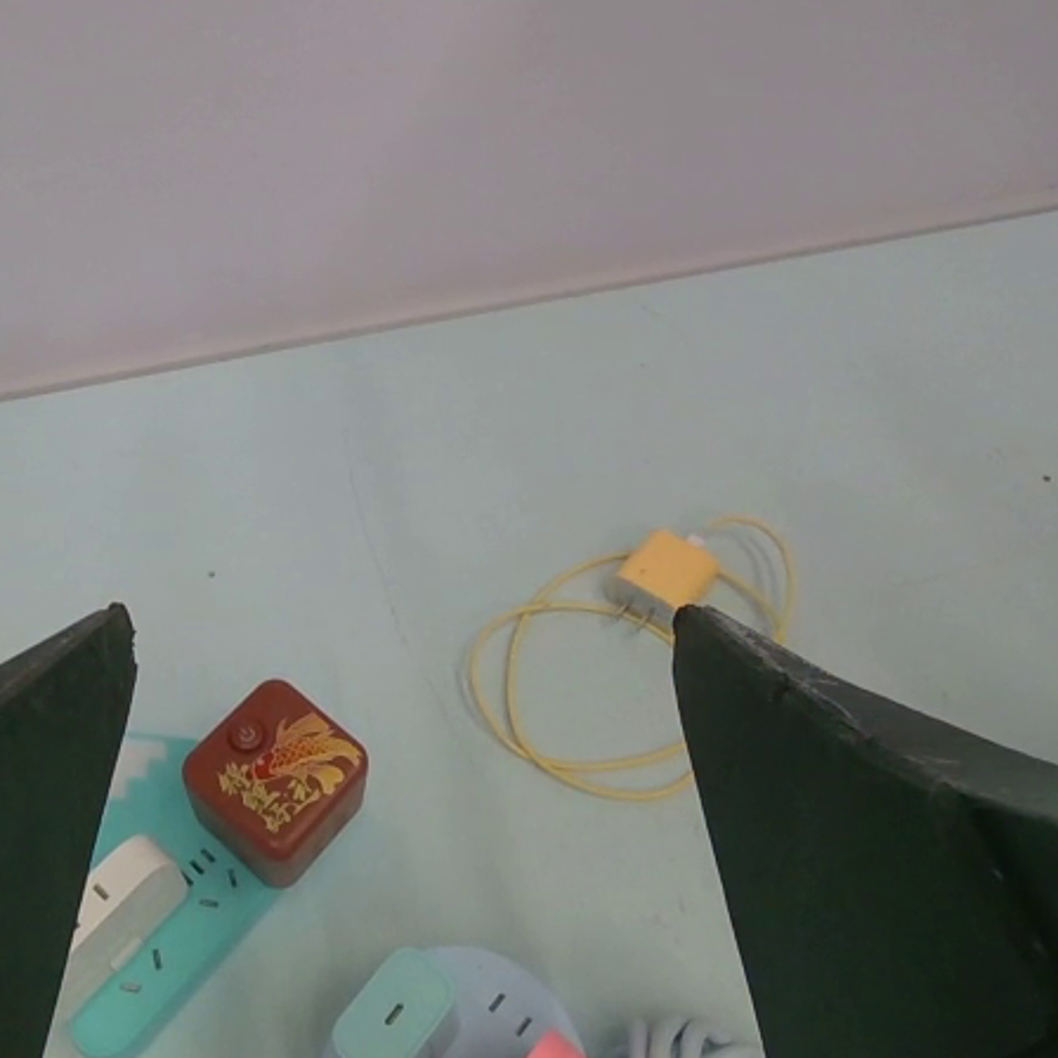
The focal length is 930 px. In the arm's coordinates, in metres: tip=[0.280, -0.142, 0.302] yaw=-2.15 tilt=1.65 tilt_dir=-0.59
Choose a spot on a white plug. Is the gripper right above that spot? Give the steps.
White plug: at (133, 889)
Spot straight below the gripper: (443, 1029)
Error right in the picture ≈ -0.110 m
Error up in the picture ≈ 0.044 m
Picture right, in the arm's axes = (cos(yaw), sin(yaw)) = (cos(-2.15), sin(-2.15)) = (-0.547, -0.837)
Picture up, in the arm's axes = (-sin(yaw), cos(yaw)) = (0.837, -0.547)
Move = error right × picture right + error up × picture up = -0.110 × (-0.547, -0.837) + 0.044 × (0.837, -0.547) = (0.097, 0.068) m
New position = tip + move = (0.280, -0.142) + (0.097, 0.068) = (0.377, -0.074) m
Length of the move = √(0.097² + 0.068²) = 0.118 m
Lined up (within 0.02 m)? 0.118 ≥ 0.02, so no
